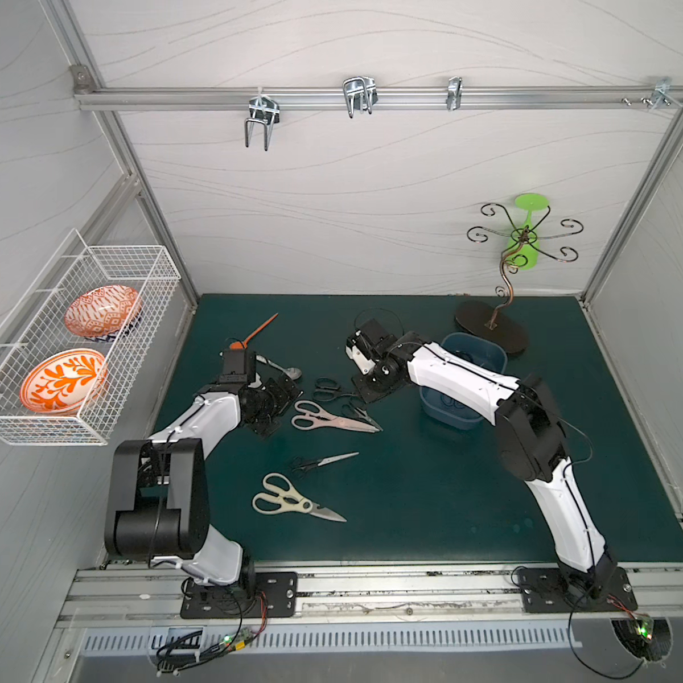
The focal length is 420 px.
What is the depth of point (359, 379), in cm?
86.1
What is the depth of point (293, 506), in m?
0.85
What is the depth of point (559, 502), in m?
0.60
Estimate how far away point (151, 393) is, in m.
1.04
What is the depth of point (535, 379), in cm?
59.2
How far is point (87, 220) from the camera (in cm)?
81.7
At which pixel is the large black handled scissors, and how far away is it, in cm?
(331, 390), 102.9 cm
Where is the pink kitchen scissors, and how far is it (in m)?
(309, 415), 0.984 m
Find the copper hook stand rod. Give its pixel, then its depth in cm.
(523, 238), 91.6 cm
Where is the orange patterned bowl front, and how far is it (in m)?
(64, 381), 0.646 m
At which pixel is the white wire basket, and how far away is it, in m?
(65, 366), 0.648 m
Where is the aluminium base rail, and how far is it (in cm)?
(97, 594), 76.3 cm
